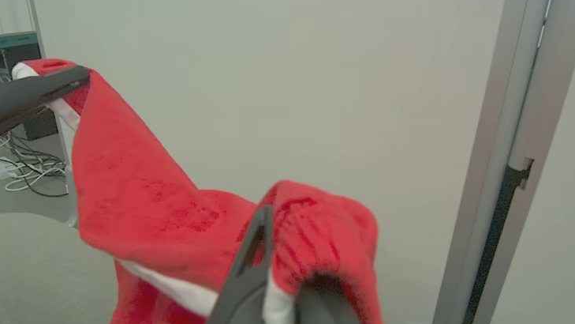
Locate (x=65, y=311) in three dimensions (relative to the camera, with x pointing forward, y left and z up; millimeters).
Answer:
(374, 224, -150)

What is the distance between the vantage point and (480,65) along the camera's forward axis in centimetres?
38.2

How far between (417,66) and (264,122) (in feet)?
0.741

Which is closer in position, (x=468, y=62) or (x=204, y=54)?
(x=468, y=62)

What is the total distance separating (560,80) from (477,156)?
101mm

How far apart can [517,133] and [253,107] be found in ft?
1.101

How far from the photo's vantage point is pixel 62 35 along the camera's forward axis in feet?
2.563

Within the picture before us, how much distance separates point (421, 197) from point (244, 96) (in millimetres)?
284

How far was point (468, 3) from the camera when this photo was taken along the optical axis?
1.234 ft

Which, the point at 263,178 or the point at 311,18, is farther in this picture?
the point at 263,178

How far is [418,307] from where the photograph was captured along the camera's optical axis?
494mm

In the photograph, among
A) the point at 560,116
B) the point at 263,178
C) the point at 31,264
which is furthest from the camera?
the point at 263,178

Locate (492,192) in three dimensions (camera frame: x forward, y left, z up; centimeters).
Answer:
(40.7, -21.8, -3.2)

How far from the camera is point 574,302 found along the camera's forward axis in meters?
0.387

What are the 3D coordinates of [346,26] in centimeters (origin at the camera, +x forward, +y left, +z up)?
(46.2, -6.8, 15.6)

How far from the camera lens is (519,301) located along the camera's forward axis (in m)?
0.419

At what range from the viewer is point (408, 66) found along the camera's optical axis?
1.411ft

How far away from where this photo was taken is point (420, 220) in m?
0.465

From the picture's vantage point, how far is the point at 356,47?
46.1 cm

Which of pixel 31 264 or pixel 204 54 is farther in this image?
pixel 204 54

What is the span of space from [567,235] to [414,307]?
0.665 ft

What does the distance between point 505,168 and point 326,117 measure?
0.709 ft

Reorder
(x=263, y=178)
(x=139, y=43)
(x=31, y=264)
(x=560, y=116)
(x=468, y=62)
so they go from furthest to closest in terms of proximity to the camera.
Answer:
(x=139, y=43)
(x=263, y=178)
(x=31, y=264)
(x=468, y=62)
(x=560, y=116)
